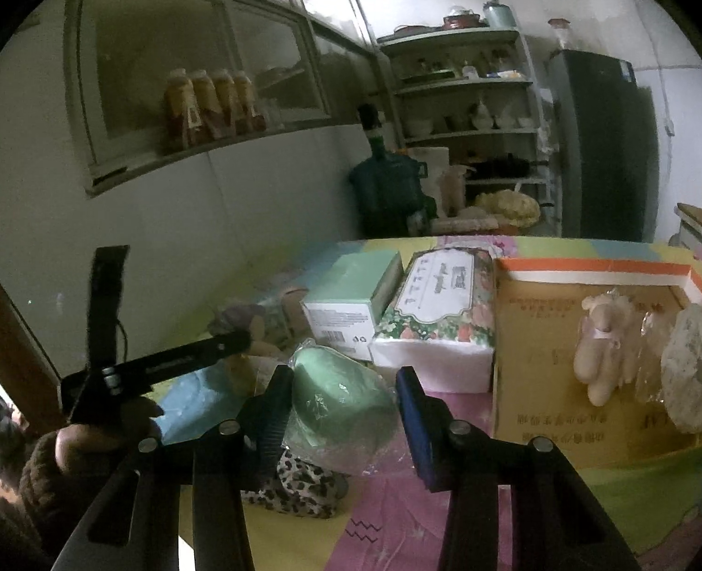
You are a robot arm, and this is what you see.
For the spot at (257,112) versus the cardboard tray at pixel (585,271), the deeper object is the spot at (257,112).
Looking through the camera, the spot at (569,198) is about 151.9 centimeters away.
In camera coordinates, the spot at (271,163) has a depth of 65.4 centimeters.
